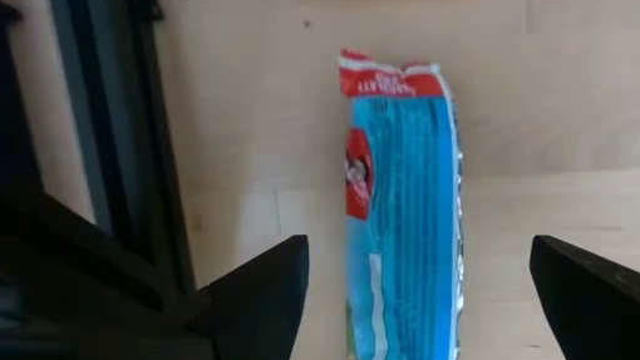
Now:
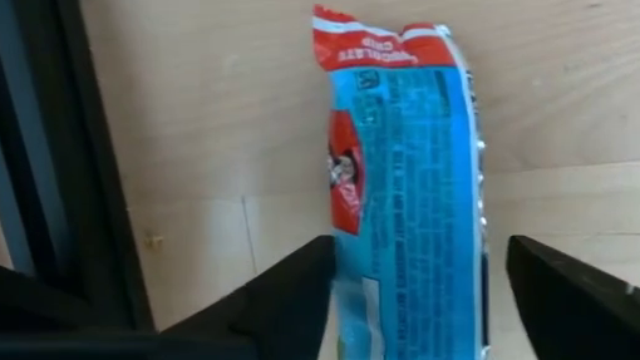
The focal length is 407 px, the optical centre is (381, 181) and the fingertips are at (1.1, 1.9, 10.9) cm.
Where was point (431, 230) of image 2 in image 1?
[421, 217]
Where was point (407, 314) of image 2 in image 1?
[402, 279]
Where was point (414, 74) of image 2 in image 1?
[413, 102]
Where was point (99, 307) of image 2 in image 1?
[159, 272]
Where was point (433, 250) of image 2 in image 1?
[423, 232]
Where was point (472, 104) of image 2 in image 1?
[455, 126]
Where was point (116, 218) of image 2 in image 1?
[174, 206]
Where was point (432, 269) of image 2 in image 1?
[421, 245]
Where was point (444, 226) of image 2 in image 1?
[431, 215]
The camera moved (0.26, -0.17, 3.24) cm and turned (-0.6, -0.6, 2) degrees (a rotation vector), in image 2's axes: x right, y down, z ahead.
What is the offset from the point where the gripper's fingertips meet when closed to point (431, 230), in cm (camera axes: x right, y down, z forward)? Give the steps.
Same point in image 1: (421, 217)
Lens distortion: small
Corrected for the turn = (421, 217) rotated by (0.6, 0.6, -2) degrees = (426, 211)
Shift in y = 211 - 230 = -19 px
Pixels from centre = 211 - 181 = 30 px
Depth = (focal length * move down - pixels from centre * move ahead) / shift = (407 * (-0.17) - 30 * 3.24) / (-19) = (-69.19 - 97.2) / (-19) = -166.39 / (-19) = 8.8 cm
Right of the camera = (x - centre x) * depth / focal length = (431 - 381) * 8.8 / 407 = 1.1 cm
Down from the camera = (y - centre y) * depth / focal length = (230 - 181) * 8.8 / 407 = 1.1 cm
From the fingertips = (right, down, depth) - fingertips = (1.1, 1.1, 8.8) - (1.1, 1.9, 10.9) = (0.0, -0.8, -2.1) cm
Between the fingers? maybe
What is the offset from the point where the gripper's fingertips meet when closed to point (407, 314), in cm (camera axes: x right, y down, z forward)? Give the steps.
Same point in image 1: (402, 279)
Lens distortion: small
Corrected for the turn = (402, 279) rotated by (0.6, 0.6, -2) degrees = (410, 274)
Shift in y = 274 - 314 = -40 px
Pixels from centre = 274 - 181 = 93 px
Depth = (focal length * move down - pixels from centre * move ahead) / shift = (407 * (-0.17) - 93 * 3.24) / (-40) = (-69.19 - 301.32) / (-40) = -370.51 / (-40) = 9.3 cm
Right of the camera = (x - centre x) * depth / focal length = (407 - 381) * 9.3 / 407 = 0.6 cm
Down from the camera = (y - centre y) * depth / focal length = (314 - 181) * 9.3 / 407 = 3.0 cm
From the fingertips = (right, down, depth) - fingertips = (0.6, 3.0, 9.3) - (1.1, 1.9, 10.9) = (-0.5, 1.1, -1.6) cm
Between the fingers? yes
